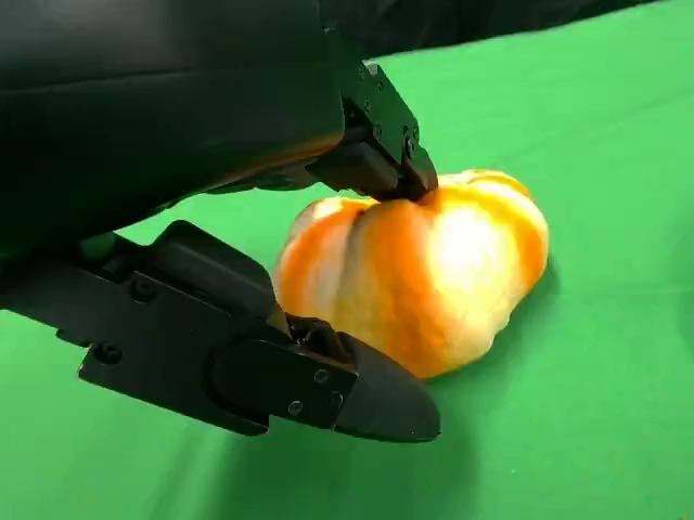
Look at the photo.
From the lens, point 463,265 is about 12.8 cm away.
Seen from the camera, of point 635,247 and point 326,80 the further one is point 635,247.
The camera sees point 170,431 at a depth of 16.8 cm.
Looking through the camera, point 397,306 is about 12.6 cm away.
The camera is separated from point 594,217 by 19.0 cm.
